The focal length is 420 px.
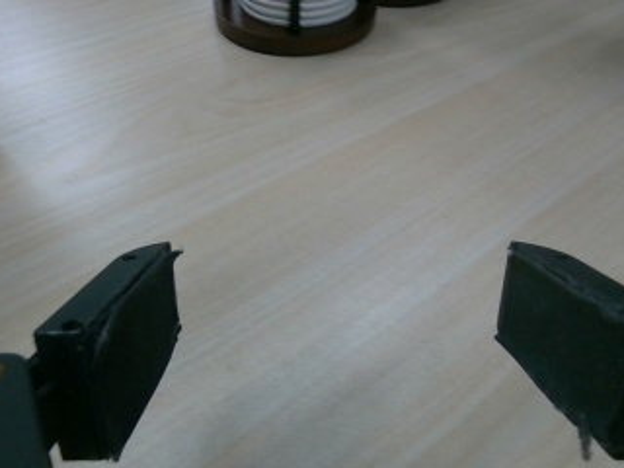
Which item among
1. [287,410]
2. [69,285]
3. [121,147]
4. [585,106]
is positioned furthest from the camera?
[585,106]

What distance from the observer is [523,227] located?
0.176m

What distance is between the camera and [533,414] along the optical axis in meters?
0.128

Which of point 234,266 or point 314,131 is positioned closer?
point 234,266

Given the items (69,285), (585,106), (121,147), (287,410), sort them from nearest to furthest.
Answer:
(287,410)
(69,285)
(121,147)
(585,106)

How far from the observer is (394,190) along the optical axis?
0.612 feet

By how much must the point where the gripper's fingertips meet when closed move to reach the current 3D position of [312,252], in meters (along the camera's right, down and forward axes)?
(-0.007, 0.000, 0.050)

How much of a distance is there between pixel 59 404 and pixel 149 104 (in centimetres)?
18.9

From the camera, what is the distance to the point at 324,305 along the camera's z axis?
149 mm

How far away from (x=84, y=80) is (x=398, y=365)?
22.3 cm

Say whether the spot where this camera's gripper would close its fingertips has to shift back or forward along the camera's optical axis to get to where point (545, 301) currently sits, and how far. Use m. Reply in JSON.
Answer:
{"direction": "back", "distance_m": 0.033}

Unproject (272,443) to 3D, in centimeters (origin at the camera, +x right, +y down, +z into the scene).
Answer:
(-1.1, 6.0, 12.0)

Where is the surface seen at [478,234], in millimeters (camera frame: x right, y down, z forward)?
(67, 0, 172)

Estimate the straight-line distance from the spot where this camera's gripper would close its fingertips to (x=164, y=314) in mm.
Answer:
47

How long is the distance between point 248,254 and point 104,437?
0.323 feet

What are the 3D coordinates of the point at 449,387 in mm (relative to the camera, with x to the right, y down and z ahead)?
(43, 48, 132)

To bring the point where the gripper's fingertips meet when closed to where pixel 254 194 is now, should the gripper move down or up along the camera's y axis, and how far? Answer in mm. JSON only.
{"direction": "up", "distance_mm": 25}

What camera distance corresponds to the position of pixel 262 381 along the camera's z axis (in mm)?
132

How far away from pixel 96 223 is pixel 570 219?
196 mm

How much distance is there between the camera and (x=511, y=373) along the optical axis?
5.35 inches

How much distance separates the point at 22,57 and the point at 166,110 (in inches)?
4.28

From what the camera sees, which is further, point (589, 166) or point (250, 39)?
point (250, 39)

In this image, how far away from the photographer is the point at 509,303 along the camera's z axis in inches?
3.55

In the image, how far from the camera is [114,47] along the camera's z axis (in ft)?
0.840

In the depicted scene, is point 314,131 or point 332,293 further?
point 314,131

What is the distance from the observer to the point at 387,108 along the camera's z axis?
226mm
